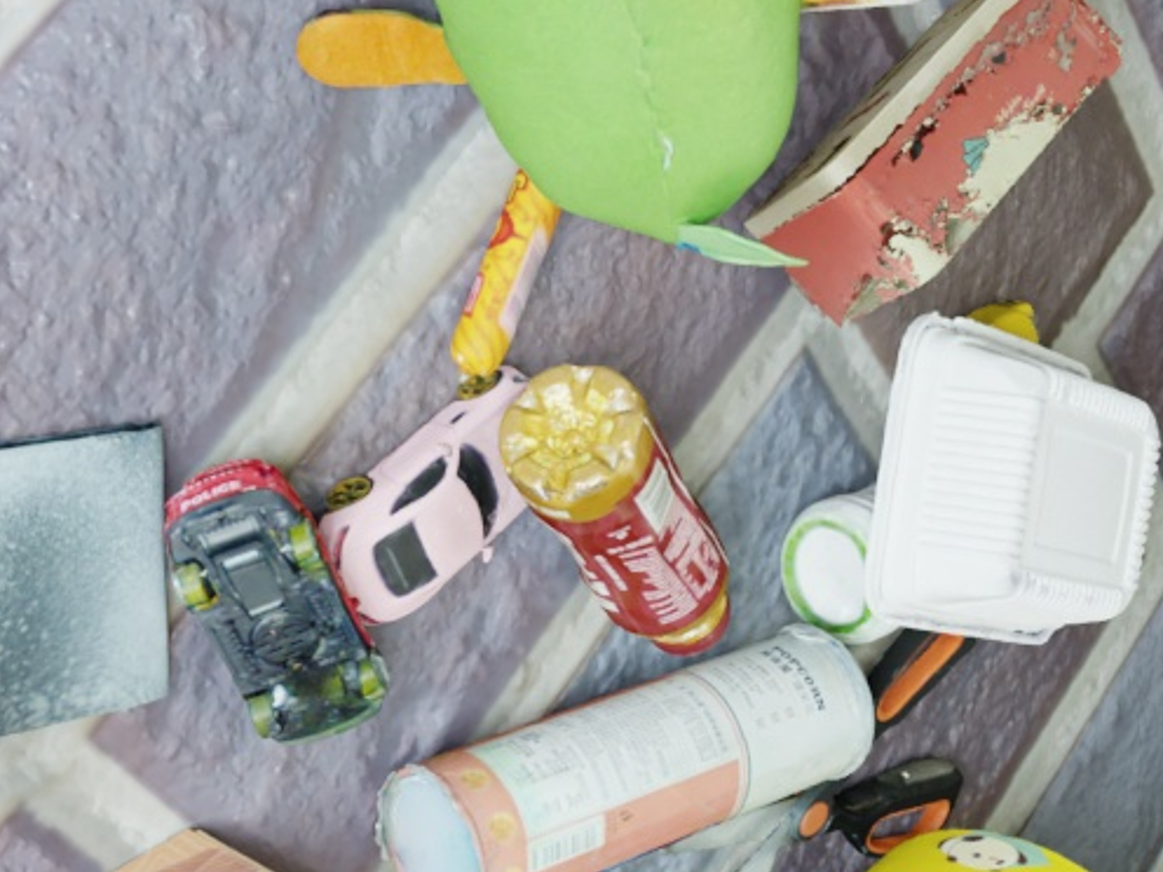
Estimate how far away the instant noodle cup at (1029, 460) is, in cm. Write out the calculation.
Edge pixels: (999, 330), (999, 642)
Physical size: about 13.9 cm
Apparent size = 642 - 330 = 312 px
Focal length: about 2150 px
Depth = focal length * physical size / apparent size = 2150 * 13.9 / 312 = 95.8 cm
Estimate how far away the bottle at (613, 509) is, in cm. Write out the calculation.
Edge pixels: (540, 372), (694, 653)
Physical size: about 12.7 cm
Apparent size = sqrt((694 - 540)^2 + (653 - 372)^2) = 320 px
Depth = focal length * physical size / apparent size = 2150 * 12.7 / 320 = 85.3 cm
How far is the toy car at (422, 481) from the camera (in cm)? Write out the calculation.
Edge pixels: (317, 535), (525, 381)
Physical size: about 9.8 cm
Apparent size = sqrt((525 - 317)^2 + (535 - 381)^2) = 259 px
Depth = focal length * physical size / apparent size = 2150 * 9.8 / 259 = 81.4 cm
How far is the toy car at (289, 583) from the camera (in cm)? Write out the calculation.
Edge pixels: (205, 471), (332, 734)
Physical size: about 10.3 cm
Apparent size = sqrt((332 - 205)^2 + (734 - 471)^2) = 292 px
Depth = focal length * physical size / apparent size = 2150 * 10.3 / 292 = 75.8 cm
